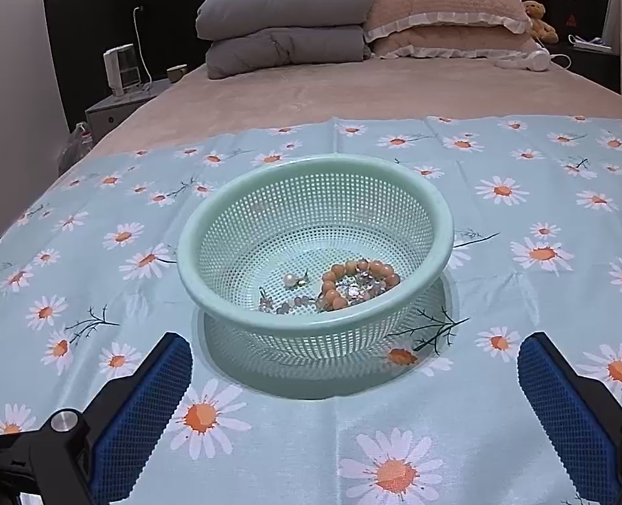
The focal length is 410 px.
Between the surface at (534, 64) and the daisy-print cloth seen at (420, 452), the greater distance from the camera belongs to the surface at (534, 64).
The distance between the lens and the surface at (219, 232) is thirty-five centimetres.
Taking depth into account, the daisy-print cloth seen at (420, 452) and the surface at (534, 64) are one hundred twenty-nine centimetres apart.
